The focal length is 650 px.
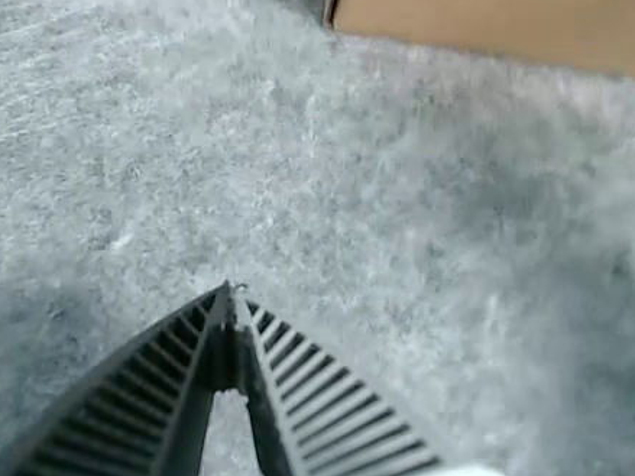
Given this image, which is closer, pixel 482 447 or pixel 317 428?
pixel 317 428

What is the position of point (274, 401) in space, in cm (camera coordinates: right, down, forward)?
(-0.6, 2.4, 9.6)

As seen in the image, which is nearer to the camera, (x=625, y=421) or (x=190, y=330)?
(x=190, y=330)

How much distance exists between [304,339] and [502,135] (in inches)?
4.79

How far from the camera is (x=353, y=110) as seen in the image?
0.658ft

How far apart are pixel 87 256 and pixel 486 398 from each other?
0.361 feet

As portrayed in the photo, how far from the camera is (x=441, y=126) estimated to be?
20.3 cm

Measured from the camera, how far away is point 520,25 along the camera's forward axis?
0.20 meters

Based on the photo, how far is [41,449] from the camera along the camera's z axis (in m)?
0.08

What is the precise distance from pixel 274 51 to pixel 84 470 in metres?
0.15

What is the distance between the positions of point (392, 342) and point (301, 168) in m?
0.06

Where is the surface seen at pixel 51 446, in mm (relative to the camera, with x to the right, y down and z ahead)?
(-35, 27, 85)

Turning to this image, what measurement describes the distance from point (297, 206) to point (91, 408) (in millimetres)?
101

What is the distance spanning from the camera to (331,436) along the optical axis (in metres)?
0.09

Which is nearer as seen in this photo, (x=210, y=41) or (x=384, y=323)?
(x=384, y=323)

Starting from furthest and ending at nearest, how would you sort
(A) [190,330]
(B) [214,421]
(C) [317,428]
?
(B) [214,421]
(A) [190,330]
(C) [317,428]

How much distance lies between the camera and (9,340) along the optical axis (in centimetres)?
16.0

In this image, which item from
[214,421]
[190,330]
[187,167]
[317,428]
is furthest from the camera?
[187,167]

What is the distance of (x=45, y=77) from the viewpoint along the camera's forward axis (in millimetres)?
190

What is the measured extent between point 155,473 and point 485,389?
110 mm

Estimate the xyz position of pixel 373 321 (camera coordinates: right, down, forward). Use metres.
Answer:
(0.015, 0.022, 0.175)

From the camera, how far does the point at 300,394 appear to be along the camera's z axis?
9.8 cm

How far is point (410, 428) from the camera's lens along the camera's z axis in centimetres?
9.1
